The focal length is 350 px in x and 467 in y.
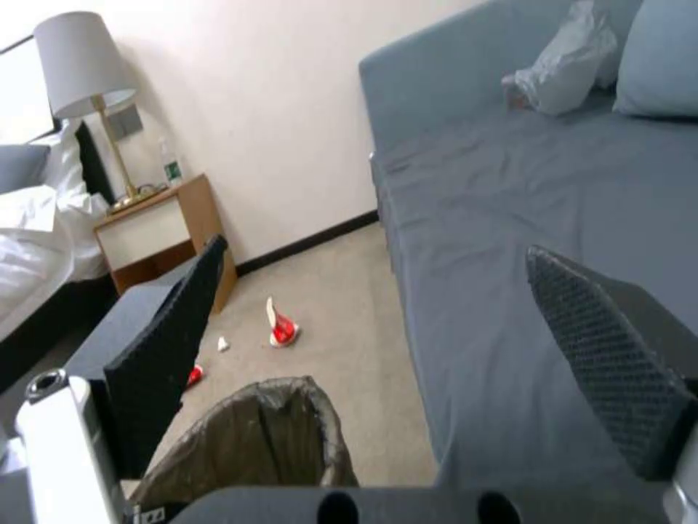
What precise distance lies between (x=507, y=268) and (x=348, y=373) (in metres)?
0.560

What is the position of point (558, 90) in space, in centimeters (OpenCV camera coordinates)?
(45.5, -28.0, 76.9)

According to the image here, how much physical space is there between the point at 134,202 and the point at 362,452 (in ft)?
4.024

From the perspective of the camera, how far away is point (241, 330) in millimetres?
1279

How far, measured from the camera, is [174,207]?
1.353 metres

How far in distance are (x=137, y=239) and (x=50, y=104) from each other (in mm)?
483

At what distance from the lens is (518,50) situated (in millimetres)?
1290

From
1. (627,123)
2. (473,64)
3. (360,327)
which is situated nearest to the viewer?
(627,123)

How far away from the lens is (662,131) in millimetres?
565

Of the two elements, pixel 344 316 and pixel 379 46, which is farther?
pixel 379 46

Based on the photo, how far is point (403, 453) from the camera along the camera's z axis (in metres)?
0.656

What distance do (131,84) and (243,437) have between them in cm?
146.0

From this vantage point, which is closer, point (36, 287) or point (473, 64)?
point (36, 287)

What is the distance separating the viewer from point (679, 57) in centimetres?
56.8

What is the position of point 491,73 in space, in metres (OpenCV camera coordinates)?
(0.538, -0.538, 1.351)

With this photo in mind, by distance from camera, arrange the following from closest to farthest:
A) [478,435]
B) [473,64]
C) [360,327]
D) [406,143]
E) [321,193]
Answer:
[478,435], [360,327], [406,143], [473,64], [321,193]

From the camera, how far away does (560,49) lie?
2.506 feet

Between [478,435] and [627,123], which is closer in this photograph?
[478,435]

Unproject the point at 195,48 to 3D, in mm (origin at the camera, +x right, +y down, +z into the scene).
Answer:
(-646, -669, 1474)

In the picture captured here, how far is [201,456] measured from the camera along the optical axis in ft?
1.390

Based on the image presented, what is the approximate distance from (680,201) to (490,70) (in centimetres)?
108.7

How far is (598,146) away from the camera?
0.607 metres

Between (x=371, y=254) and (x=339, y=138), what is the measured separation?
1.452 feet
